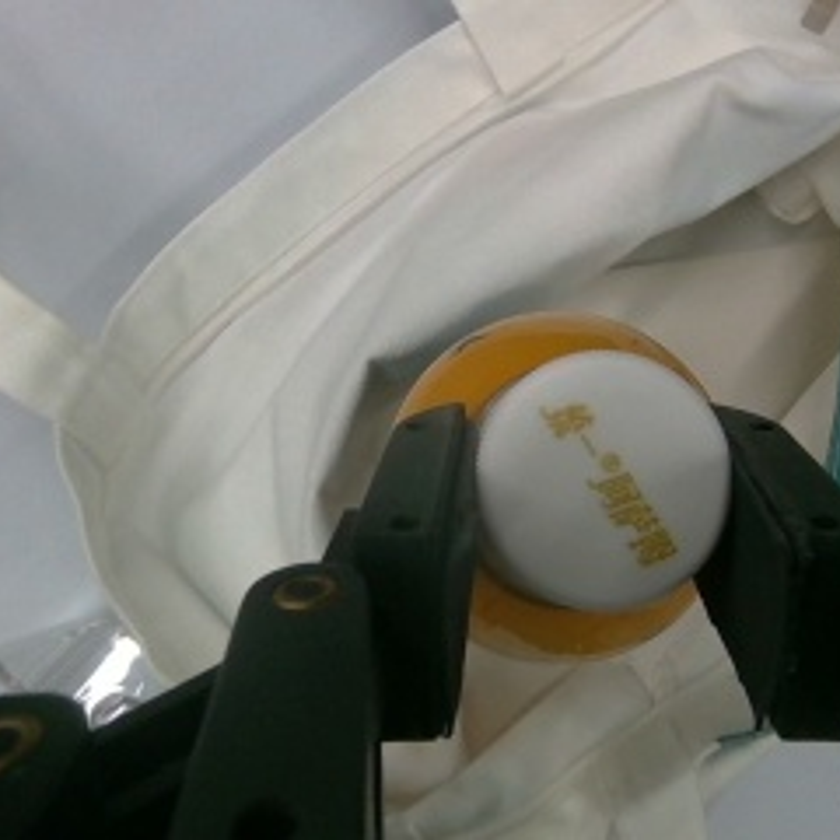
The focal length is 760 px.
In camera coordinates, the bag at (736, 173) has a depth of 21.8 centimetres.
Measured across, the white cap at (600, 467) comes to 3.0 centimetres.
